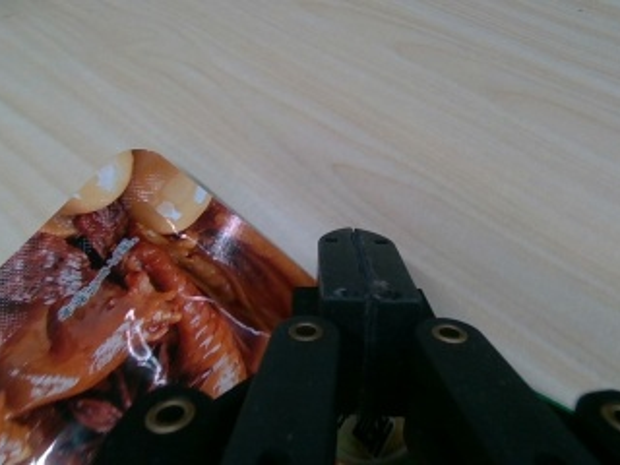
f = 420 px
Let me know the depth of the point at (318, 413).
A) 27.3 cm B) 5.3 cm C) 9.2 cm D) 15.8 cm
B

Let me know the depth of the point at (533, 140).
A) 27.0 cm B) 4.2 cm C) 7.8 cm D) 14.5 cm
D

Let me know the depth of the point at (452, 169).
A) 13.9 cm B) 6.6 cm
A

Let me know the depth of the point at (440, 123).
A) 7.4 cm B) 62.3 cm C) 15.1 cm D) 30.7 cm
C

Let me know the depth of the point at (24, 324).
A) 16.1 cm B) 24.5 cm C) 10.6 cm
C

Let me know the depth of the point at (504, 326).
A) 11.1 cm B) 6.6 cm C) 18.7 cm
A

